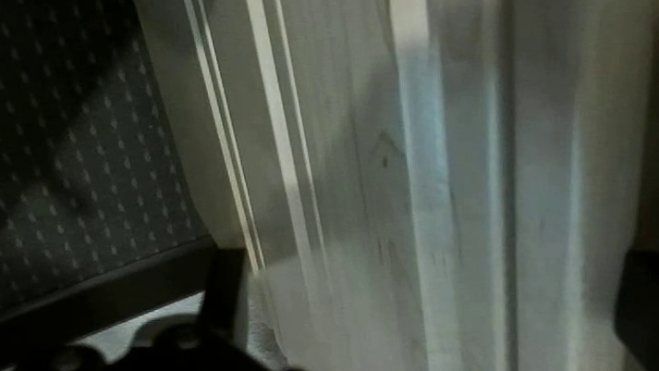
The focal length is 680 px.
Input: At what distance from the camera does the topmost drawer @ (x=572, y=136) appear?
A. 14.1 centimeters
B. 22.5 centimeters
Output: A
Input: Checking: how far is the spot at (x=588, y=6) from my camera right now?
A. 31.7 centimeters
B. 12.7 centimeters
C. 8.0 centimeters
D. 20.1 centimeters
Output: B
Input: what is distance of the spot at (x=524, y=201) to the camera
A. 34.2 centimeters
B. 71.0 centimeters
C. 16.5 centimeters
Output: C
Input: How far is the spot at (x=537, y=249) from where the picture was taken?
A. 29.3 centimeters
B. 16.7 centimeters
Output: B
Input: does the spot at (x=192, y=153) sit closer to the lens than the spot at (x=380, y=29) does
A. Yes
B. No
Output: B
Input: I want to know how far the spot at (x=632, y=205) is from the camera.
A. 15.0 centimeters
B. 31.8 centimeters
Output: A
